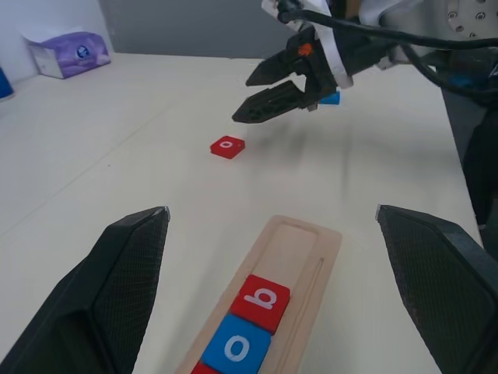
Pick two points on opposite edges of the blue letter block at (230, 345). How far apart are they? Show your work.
Real size ≈ 3.3 cm
Edge pixels: (213, 336), (261, 361)
Apparent size = √((261 − 213)² + (361 − 336)²) = 54 px
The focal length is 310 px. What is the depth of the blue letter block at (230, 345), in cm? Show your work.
Distance from the camera = focal length × real size / apparent size = 310 × 3.3 / 54 = 18.9 cm
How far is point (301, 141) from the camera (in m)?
0.38
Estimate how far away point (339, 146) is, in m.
0.36
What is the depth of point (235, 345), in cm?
18.2
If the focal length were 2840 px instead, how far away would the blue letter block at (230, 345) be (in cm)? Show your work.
Distance from the camera = focal length × real size / apparent size = 2840 × 3.3 / 54 = 173.6 cm
